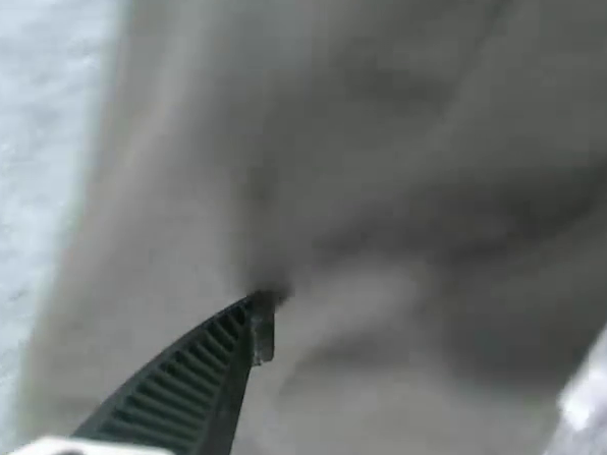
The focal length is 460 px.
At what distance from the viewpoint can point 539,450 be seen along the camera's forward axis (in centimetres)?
15.0

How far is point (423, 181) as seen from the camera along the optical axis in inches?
5.16

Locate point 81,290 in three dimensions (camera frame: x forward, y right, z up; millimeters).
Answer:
(174, -84, -24)

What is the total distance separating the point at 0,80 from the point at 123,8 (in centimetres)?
5.2

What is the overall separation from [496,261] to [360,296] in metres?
0.04

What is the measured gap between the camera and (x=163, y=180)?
0.492 feet

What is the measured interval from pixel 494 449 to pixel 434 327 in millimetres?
48

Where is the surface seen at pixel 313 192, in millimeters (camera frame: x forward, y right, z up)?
(140, 3, 10)

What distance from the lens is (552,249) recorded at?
12.9cm

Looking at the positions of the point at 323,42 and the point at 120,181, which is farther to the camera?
the point at 120,181

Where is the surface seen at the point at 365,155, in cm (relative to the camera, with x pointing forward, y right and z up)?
(13.2, 1.8, 2.1)

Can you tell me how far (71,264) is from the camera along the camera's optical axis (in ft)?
0.56

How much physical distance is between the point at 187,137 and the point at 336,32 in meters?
0.05

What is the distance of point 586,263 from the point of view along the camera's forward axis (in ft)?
0.42

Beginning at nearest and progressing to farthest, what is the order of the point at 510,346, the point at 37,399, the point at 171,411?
the point at 171,411
the point at 510,346
the point at 37,399

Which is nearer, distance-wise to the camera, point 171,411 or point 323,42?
point 171,411

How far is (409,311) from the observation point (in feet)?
0.48

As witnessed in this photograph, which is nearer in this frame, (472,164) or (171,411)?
(171,411)

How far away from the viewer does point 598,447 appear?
0.475ft

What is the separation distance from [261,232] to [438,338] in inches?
2.56

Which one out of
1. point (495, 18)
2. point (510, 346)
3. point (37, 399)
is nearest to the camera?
point (495, 18)

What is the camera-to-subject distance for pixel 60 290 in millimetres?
176

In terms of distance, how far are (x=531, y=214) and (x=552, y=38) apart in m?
0.04
